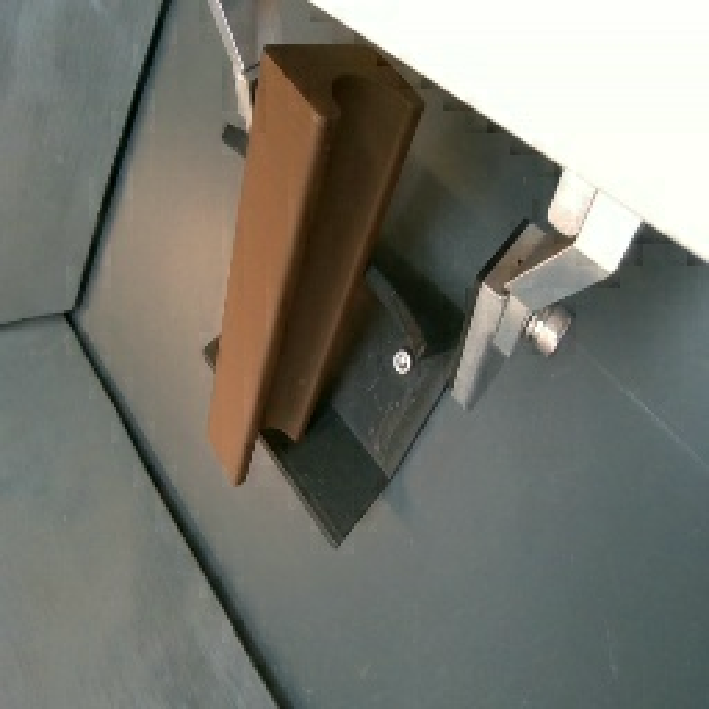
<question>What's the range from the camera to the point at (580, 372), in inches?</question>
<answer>That's 7.6 in.</answer>
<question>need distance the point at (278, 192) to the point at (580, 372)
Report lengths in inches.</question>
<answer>Approximately 5.7 in.</answer>
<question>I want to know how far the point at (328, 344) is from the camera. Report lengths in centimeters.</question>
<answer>19.8 cm, roughly.</answer>
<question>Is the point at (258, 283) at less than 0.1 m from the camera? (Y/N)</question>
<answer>N</answer>
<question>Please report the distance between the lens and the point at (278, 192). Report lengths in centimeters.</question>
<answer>13.6 cm, roughly.</answer>
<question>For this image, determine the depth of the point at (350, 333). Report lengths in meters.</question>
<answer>That's 0.244 m.</answer>
